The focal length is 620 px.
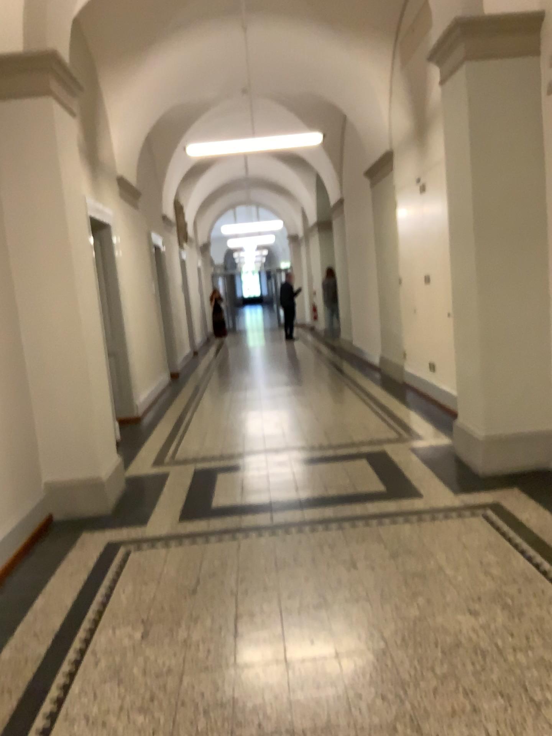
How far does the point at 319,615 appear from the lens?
2703 millimetres

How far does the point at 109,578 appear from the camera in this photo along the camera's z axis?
324 centimetres

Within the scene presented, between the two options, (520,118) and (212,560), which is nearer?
(212,560)

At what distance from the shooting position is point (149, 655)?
2506 mm

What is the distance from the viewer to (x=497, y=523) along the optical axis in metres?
3.52

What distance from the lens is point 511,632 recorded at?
8.07 feet

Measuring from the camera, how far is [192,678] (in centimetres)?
234

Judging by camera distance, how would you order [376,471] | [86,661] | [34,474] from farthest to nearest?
[376,471], [34,474], [86,661]

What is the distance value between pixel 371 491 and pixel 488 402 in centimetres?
106

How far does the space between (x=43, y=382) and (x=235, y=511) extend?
153 cm

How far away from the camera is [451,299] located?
4637mm

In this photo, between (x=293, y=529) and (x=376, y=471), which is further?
(x=376, y=471)

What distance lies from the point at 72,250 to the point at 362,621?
9.53ft

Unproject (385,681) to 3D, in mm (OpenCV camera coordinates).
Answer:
(388, 1131, 2223)

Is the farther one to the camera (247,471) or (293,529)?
(247,471)

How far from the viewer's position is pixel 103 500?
14.2ft

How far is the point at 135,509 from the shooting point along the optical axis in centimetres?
429

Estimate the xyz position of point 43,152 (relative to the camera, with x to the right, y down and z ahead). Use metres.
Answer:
(-1.50, -1.37, 3.98)

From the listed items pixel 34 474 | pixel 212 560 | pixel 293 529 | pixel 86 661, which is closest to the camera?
pixel 86 661

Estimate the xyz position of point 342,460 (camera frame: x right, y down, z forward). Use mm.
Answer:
(515, 746, 4910)

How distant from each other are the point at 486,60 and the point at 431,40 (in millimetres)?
628

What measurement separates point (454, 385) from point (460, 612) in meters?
2.55

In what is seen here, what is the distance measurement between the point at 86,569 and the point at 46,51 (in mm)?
3165
